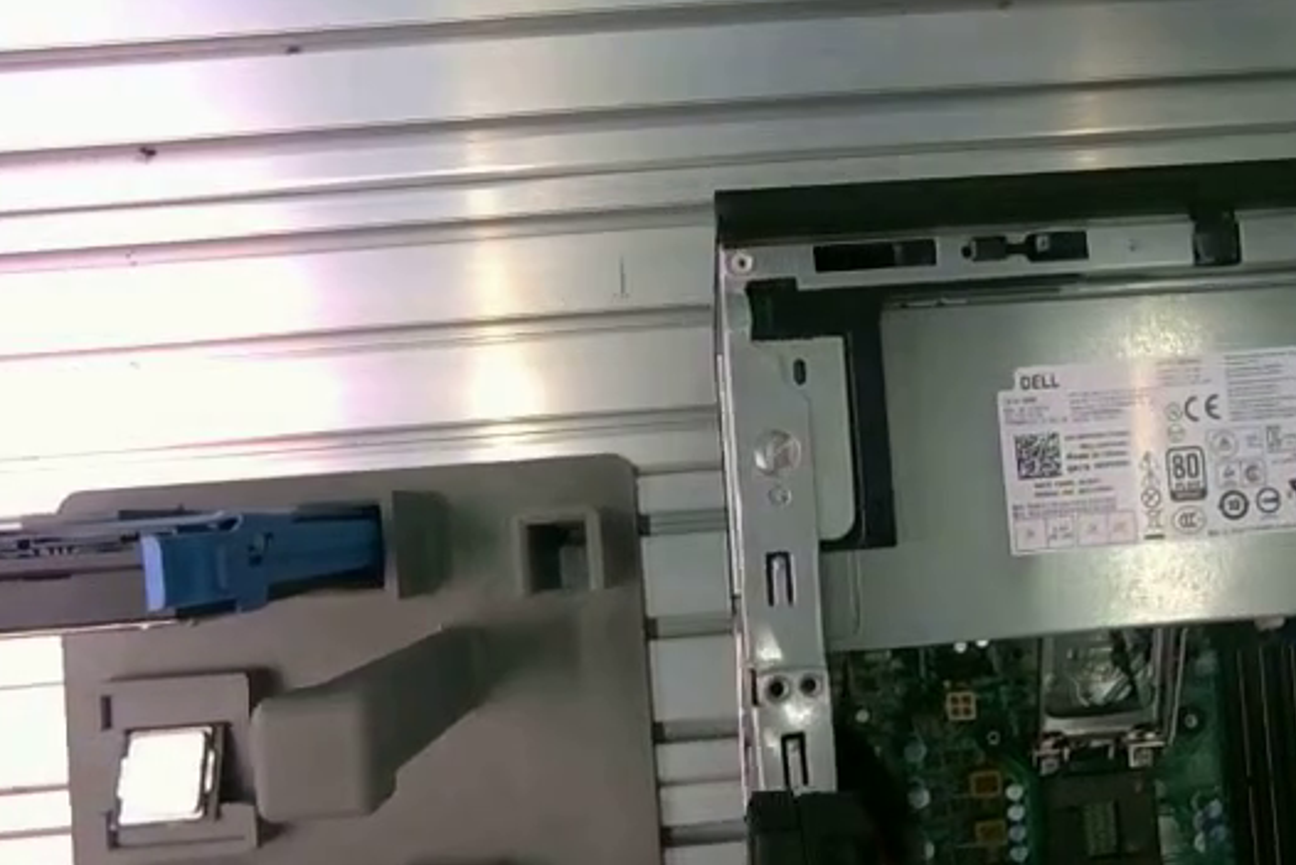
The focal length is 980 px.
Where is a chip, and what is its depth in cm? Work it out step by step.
Position in the image: (161, 782)
Endpoints: (119, 776), (218, 776)
Size in pixels = 218 - 119 = 99 px
Real size ≈ 3.6 cm
Distance from the camera = focal length · real size / size in pixels = 980 · 3.6 / 99 = 35.6 cm
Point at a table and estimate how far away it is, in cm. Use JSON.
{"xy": [447, 82], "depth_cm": 38.4}
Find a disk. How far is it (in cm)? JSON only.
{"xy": [200, 560], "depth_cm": 21.8}
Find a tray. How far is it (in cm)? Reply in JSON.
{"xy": [397, 846], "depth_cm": 36.2}
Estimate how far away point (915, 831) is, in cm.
35.5
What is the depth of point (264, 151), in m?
0.381
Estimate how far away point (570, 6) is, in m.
0.386
